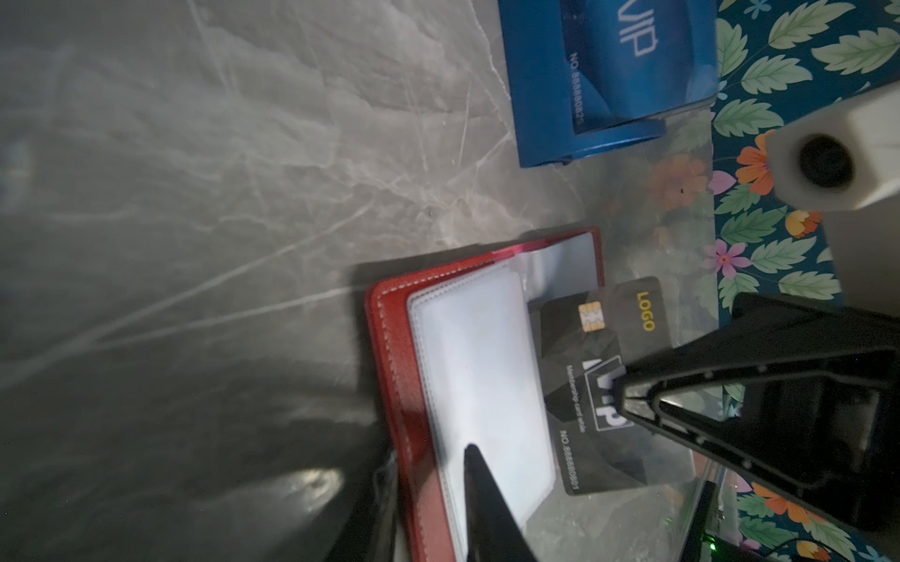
The grey VIP credit card at [601, 329] - up or down from the tool axis in the wrist image?
up
What lateral offset separates the grey VIP credit card at [601, 329] from the gripper's fingertips?
right 68 millimetres
Give me the depth of the grey VIP credit card at [601, 329].
131 millimetres
